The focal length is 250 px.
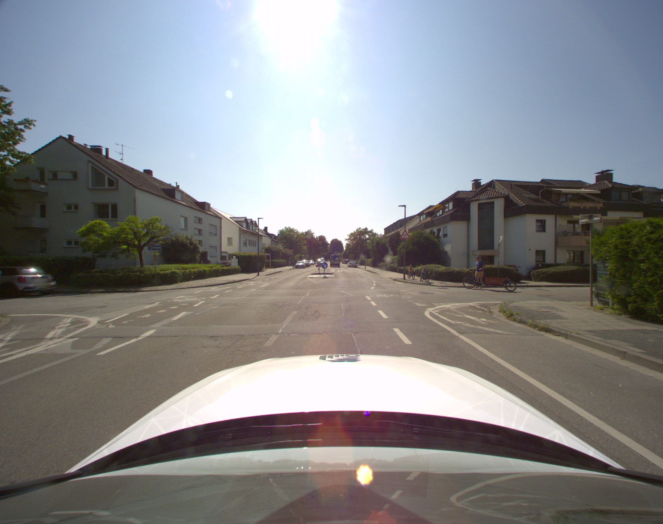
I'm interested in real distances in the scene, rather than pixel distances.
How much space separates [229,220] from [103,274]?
97.3ft

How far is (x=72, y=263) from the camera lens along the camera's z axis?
1559 centimetres

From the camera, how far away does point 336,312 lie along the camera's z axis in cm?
722

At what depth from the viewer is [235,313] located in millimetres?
7169

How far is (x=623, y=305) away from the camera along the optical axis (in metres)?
6.40

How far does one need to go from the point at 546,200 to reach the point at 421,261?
12.8 meters

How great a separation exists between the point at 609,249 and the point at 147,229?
77.7 ft

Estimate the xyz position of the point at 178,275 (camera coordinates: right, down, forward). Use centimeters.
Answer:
(-1088, 105, 1717)

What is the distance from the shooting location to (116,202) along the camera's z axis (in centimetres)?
2049

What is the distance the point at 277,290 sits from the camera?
12.5 metres

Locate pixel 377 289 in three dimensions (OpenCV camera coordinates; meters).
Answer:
(2.10, 1.45, 12.65)

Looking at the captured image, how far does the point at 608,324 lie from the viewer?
550 cm

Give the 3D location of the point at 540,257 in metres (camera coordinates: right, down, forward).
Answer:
(19.04, -0.32, 23.09)

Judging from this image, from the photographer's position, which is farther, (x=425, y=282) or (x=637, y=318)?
(x=425, y=282)

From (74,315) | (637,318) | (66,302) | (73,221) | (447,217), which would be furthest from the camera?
(447,217)

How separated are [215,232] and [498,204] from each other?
113 feet

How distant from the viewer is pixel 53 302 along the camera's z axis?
10292mm

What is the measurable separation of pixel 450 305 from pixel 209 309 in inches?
310

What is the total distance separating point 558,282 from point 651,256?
509 inches

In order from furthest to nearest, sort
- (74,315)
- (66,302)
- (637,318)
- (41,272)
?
1. (41,272)
2. (66,302)
3. (74,315)
4. (637,318)

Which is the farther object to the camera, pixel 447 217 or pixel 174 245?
pixel 447 217

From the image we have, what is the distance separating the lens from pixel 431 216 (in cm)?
3109

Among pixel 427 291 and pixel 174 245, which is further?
pixel 174 245
